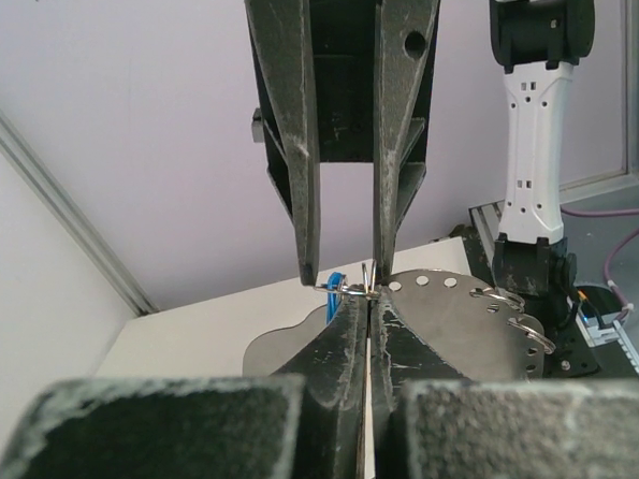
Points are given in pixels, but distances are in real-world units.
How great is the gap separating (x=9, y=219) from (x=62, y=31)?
32.3 centimetres

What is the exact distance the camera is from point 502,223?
0.516 metres

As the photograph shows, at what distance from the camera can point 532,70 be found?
1.478 ft

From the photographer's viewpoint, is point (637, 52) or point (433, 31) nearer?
point (433, 31)

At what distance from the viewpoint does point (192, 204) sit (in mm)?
917

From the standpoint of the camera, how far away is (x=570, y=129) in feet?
2.447

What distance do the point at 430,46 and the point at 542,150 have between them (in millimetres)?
362

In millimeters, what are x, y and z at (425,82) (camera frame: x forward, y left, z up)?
(183, -43, 64)

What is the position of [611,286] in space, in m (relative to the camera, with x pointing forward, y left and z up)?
(0.584, -0.398, -0.064)

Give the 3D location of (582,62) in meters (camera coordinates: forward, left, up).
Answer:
(0.686, -0.419, 0.282)

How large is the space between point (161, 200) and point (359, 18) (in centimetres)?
80.9

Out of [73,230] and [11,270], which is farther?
[73,230]

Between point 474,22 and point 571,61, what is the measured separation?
11.40 inches

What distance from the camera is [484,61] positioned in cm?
71.0

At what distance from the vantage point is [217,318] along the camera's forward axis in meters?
0.894

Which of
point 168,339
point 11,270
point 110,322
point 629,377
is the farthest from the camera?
point 110,322

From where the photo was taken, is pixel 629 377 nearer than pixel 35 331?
Yes

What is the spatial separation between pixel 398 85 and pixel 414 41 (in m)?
0.018

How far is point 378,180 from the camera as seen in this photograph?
0.151 meters

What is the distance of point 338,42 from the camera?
0.178 metres

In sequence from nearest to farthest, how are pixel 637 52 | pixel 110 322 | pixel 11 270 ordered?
pixel 637 52 → pixel 11 270 → pixel 110 322

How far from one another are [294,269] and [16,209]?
0.498 m

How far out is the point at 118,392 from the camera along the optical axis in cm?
3.6
